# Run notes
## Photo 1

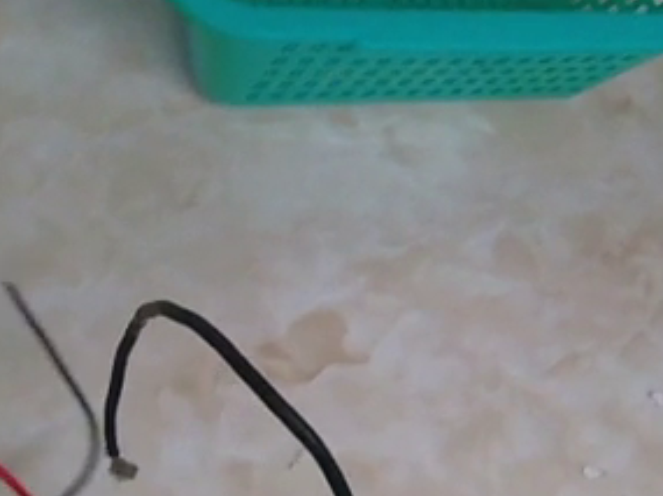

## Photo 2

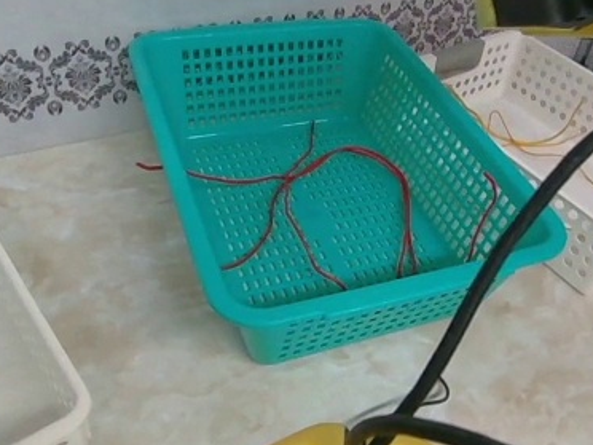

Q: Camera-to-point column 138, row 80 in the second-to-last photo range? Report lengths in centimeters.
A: 39.1 cm.
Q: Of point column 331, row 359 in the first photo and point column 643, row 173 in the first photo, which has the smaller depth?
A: Point column 331, row 359 in the first photo.
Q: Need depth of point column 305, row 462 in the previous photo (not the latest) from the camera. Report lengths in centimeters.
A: 34.5 cm.
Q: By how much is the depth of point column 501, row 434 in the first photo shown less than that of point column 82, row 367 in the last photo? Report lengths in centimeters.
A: 8.0 cm.
